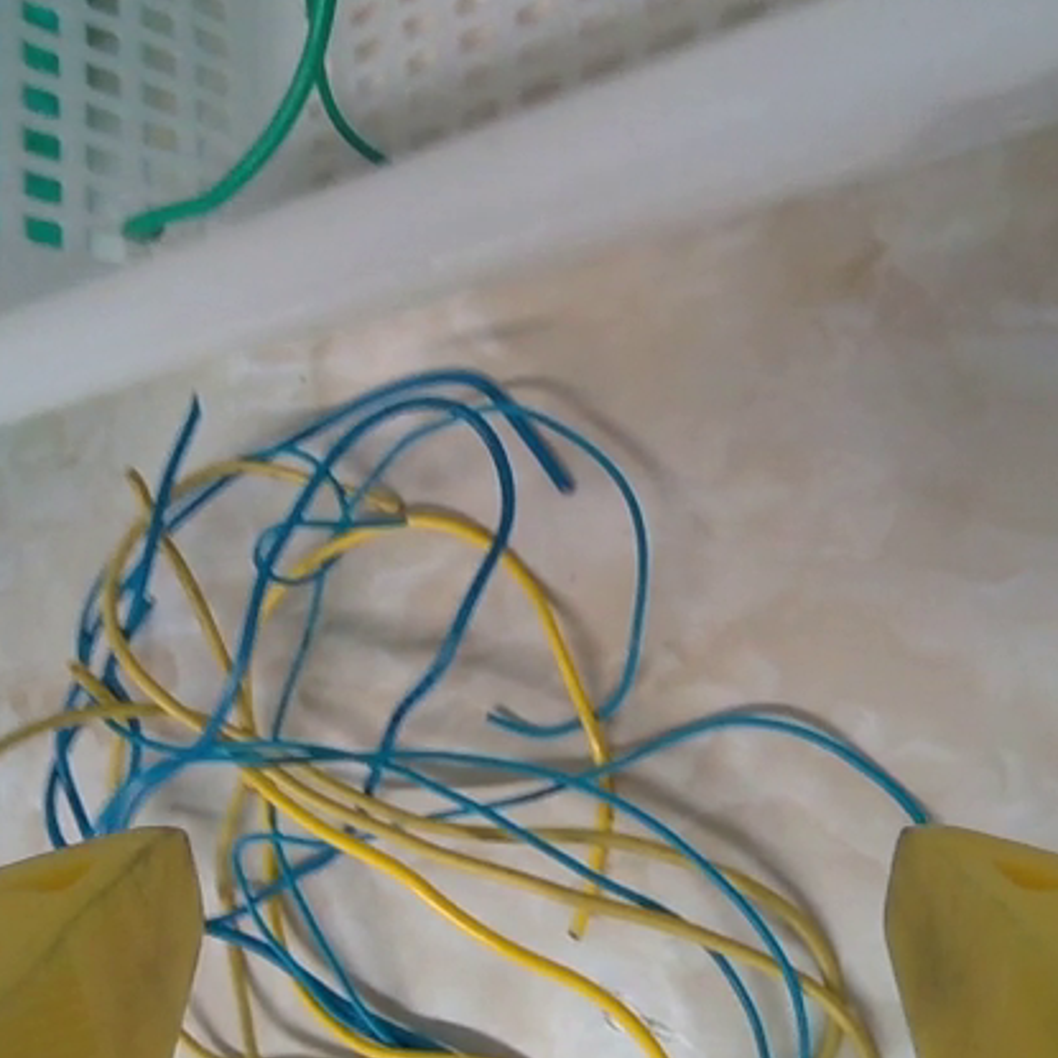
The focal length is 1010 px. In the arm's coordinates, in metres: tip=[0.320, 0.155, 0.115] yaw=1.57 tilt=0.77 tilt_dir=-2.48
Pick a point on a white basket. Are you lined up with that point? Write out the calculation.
White basket: pixel (14, 59)
Going straight down, the gripper lands at: (838, 753)
Gap right in the picture ≈ -0.154 m
Gap up in the picture ≈ 0.148 m
Picture right, in the arm's axes = (cos(yaw), sin(yaw)) = (cos(1.57), sin(1.57)) = (0.001, 1.000)
Picture up, in the arm's axes = (-sin(yaw), cos(yaw)) = (-1.000, 0.001)
Move = gap right × picture right + gap up × picture up = -0.154 × (0.001, 1.000) + 0.148 × (-1.000, 0.001) = (-0.148, -0.154) m
New position = tip + move = (0.320, 0.155) + (-0.148, -0.154) = (0.172, 0.001) m
Distance to move = √((-0.148)² + (-0.154)²) = 0.214 m
Lined up (within 0.02 m)? 0.214 ≥ 0.02, so no
